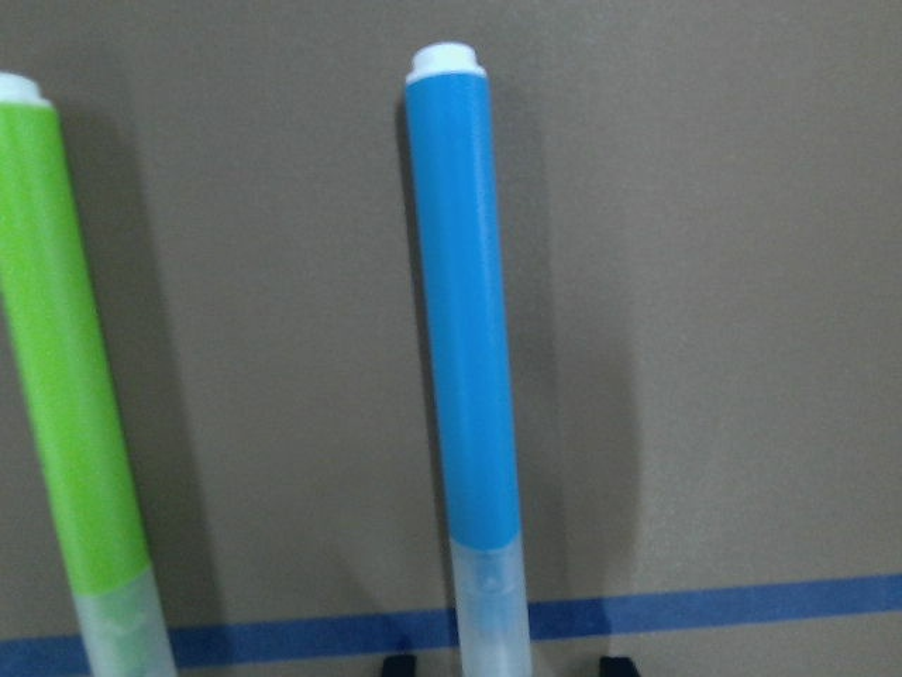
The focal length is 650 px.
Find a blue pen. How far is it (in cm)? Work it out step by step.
Location: (448, 112)
Edges: (433, 363), (508, 357)
Size in pixels = sqrt((508 - 433)**2 + (363 - 357)**2) = 75 px
Actual size ~ 1.5 cm
Distance from the camera = focal length * actual size / size in pixels = 650 * 1.5 / 75 = 13.0 cm
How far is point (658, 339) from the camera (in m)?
0.144
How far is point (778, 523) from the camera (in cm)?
15.4
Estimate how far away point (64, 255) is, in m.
0.120
